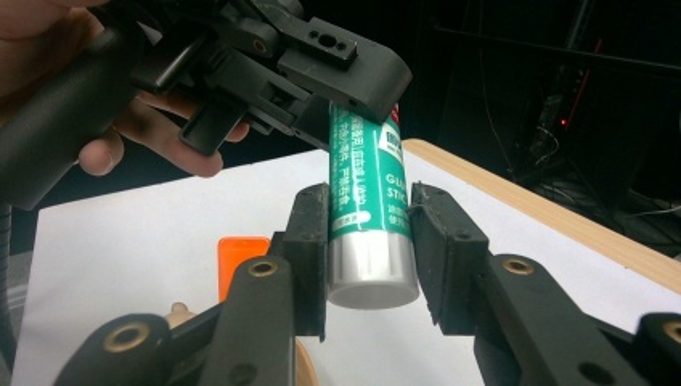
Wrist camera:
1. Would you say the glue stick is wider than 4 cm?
No
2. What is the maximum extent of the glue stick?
5.0 cm
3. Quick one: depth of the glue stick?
8.0 cm
